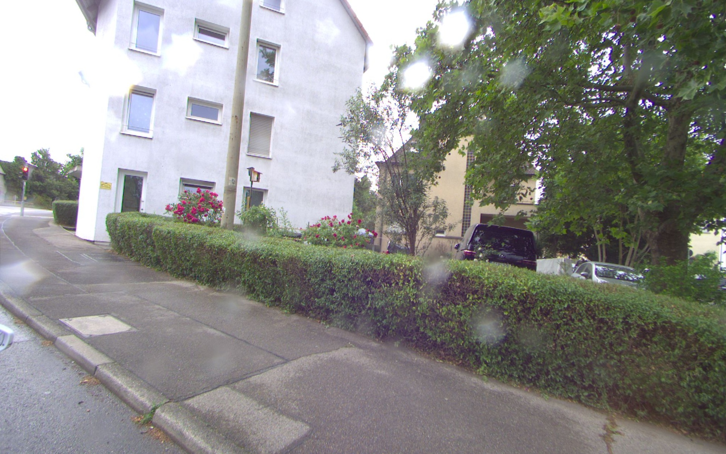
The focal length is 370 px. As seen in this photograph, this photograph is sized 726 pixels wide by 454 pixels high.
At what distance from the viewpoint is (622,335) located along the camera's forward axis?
3.23 m

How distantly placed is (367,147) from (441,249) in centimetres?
2079

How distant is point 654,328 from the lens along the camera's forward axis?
120 inches

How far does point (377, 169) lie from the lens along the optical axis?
6.92m

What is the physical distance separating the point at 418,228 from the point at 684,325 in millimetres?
4724

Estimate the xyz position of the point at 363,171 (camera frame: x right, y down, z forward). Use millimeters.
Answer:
(-18, -1315, 7823)

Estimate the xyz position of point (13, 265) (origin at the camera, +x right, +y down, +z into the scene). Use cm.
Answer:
(-696, 53, 740)

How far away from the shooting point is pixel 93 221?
12352 mm

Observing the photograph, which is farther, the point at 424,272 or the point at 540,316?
the point at 424,272

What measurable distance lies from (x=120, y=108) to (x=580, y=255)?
24481 millimetres

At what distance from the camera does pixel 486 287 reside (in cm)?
394

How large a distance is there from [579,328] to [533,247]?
641 centimetres

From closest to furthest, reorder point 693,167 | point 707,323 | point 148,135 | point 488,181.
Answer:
point 707,323, point 693,167, point 488,181, point 148,135

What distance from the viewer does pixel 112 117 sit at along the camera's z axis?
12.2 m

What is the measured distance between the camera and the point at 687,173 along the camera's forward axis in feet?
19.3

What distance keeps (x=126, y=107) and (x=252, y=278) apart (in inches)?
399

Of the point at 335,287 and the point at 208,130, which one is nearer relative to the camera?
the point at 335,287

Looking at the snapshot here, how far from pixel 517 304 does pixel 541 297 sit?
233mm

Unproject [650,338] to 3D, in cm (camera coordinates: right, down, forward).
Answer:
(244, 83, 318)

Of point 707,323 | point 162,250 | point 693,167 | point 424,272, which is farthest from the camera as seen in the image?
point 162,250

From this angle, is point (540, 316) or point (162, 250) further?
point (162, 250)

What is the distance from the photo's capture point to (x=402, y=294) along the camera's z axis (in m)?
4.44

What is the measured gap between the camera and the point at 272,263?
5.95 meters
